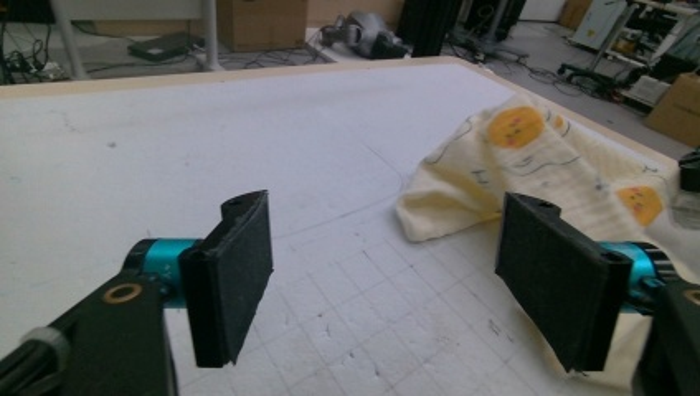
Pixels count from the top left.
the cloth seen at 535,155 camera depth (feet) = 0.8
the surface at 342,32 depth value (feet) = 7.9
lens-to-surface at 644,58 distance (feet) = 11.0
the surface at 326,103 to the cloth seen at 535,155 dist (feet) = 0.7
